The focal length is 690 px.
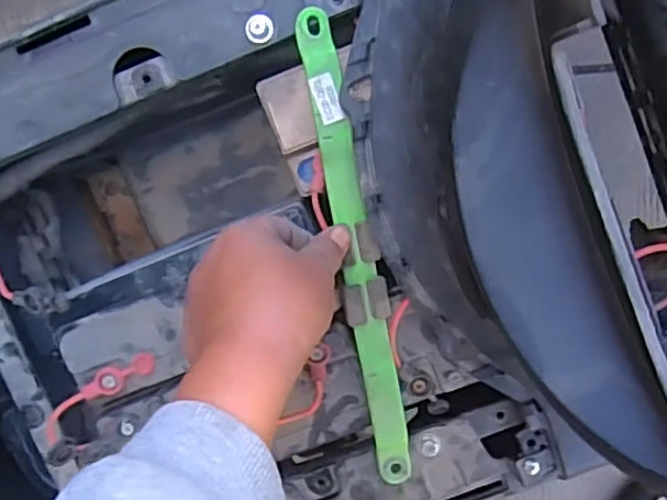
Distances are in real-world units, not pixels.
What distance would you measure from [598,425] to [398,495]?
248 millimetres

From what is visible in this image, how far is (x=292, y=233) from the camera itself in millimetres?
396

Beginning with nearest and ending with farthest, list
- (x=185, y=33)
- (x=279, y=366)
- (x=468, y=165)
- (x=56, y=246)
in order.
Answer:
(x=468, y=165)
(x=279, y=366)
(x=185, y=33)
(x=56, y=246)

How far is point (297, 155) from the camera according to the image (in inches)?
16.41

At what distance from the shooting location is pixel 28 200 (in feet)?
1.932

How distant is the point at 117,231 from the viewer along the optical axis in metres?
0.595

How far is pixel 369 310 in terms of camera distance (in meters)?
0.414

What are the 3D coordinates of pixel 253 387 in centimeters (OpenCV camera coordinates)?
(-3.3, 5.6, 28.4)

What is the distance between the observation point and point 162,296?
1.411 ft

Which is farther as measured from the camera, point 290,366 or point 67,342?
point 67,342

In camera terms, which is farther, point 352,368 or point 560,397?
point 352,368

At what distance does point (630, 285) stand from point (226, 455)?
0.157m

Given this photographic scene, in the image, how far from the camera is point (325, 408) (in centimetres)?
43.5

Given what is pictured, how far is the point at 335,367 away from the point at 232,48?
0.203 meters

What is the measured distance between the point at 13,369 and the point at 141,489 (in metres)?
0.253

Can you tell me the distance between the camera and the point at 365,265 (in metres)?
0.411

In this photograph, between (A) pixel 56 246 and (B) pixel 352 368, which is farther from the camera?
(A) pixel 56 246

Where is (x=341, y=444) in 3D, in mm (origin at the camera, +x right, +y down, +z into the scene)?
(5, 125, 441)

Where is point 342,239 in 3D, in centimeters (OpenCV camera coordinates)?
(0.5, -0.6, 39.8)

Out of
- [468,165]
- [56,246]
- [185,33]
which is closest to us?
[468,165]

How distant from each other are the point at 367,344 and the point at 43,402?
0.708 ft

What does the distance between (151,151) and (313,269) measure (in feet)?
0.958

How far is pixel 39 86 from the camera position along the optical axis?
1.368ft
